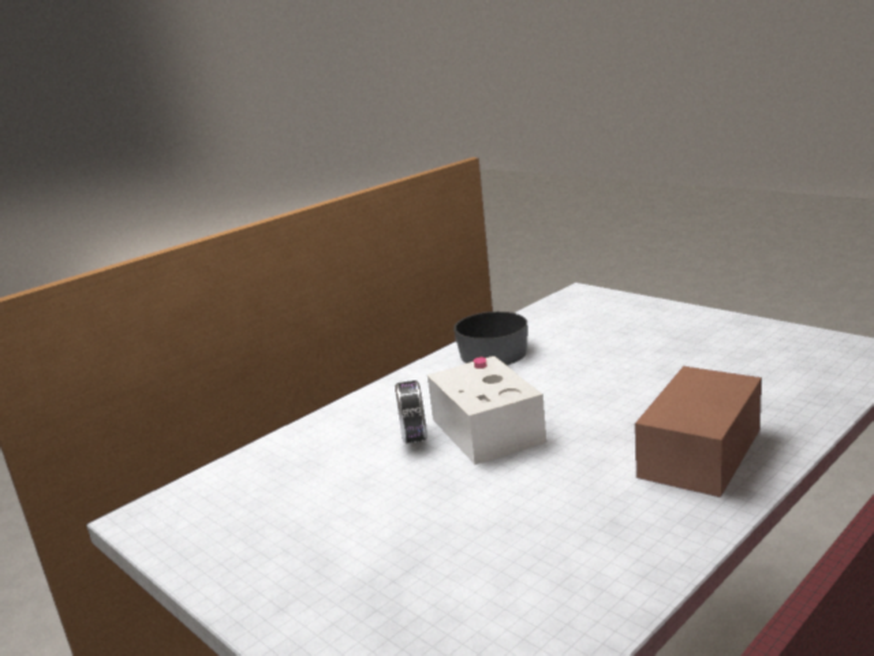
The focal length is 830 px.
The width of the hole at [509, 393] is 3 centimeters.
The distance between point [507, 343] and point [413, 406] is 28 centimeters.
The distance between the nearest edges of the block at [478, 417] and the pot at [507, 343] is 11 centimeters.
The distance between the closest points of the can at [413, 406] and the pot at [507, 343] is 19 centimeters.
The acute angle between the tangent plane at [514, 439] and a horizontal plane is 90 degrees.
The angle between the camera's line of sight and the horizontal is 21 degrees.
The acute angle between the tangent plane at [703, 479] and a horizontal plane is 90 degrees.
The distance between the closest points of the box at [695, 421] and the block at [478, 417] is 14 centimeters.
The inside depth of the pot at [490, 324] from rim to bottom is 5 centimeters.
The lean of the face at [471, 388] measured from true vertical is 90 degrees.
